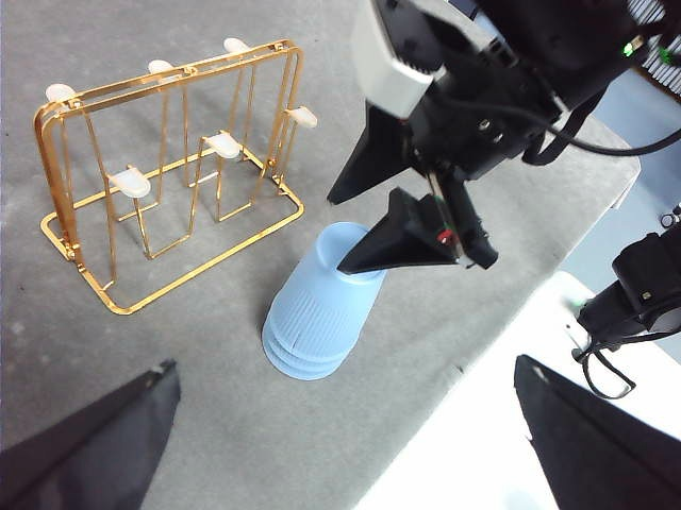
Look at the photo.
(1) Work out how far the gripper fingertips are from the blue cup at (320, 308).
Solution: Around 24.4 cm.
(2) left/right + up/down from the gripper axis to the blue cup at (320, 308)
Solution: Left: 2.2 cm / down: 9.5 cm.
